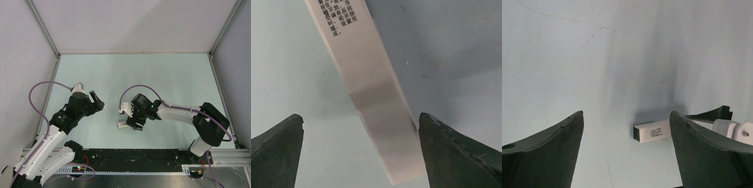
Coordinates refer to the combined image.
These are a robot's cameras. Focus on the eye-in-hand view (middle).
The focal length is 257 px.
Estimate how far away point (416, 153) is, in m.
0.151
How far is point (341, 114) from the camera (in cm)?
17.7
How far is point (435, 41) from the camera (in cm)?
15.8
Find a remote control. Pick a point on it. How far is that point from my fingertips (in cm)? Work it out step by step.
Where the fingertips would meet: pixel (360, 118), depth ≈ 14.9 cm
Remote control: pixel (363, 58), depth ≈ 13.9 cm
Ahead = object depth - fingertip depth = 13.9 - 14.9 = -1.0 cm
Right of the fingertips ≈ 0.1 cm
Down from the fingertips ≈ -3.3 cm
Straight-line distance = sqrt(ahead^2 + right^2 + down^2) = sqrt((-1.0)^2 + 0.1^2 + (-3.3)^2) = 3.4 cm
